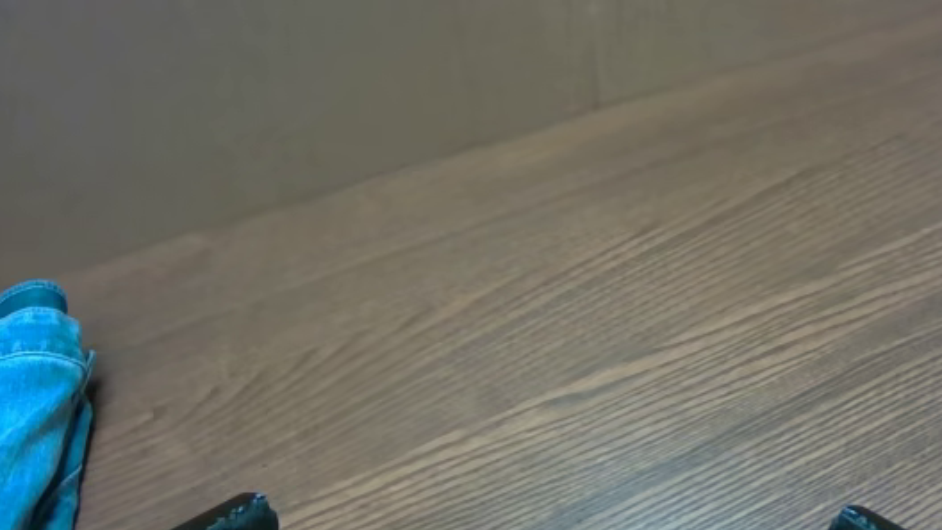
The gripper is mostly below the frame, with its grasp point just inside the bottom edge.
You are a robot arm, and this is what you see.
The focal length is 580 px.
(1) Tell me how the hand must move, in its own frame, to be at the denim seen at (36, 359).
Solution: 294 mm to the left, then 90 mm down, then 212 mm forward.
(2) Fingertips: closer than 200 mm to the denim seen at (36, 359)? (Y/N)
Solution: N.
